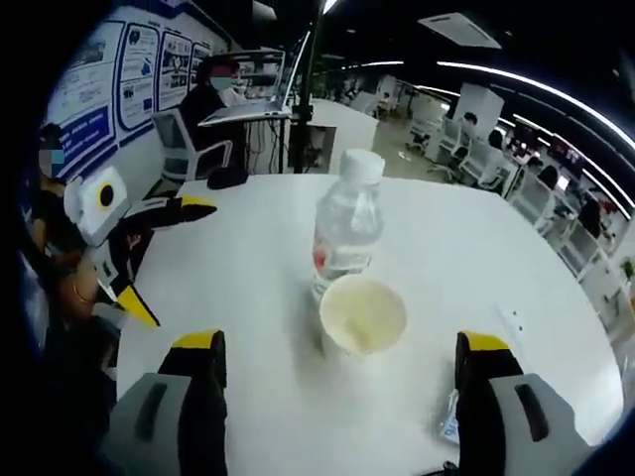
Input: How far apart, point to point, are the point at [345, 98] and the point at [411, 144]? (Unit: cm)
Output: Estimated: 194.9 cm.
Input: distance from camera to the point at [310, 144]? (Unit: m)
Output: Estimated at 1.962 m.
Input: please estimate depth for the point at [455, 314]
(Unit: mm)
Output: Around 265 mm.
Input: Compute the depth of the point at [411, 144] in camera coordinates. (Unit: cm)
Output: I'd say 413.6 cm.
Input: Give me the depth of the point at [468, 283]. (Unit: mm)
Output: 316 mm, roughly.
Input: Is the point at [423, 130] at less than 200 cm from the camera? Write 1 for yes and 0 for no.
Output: 0
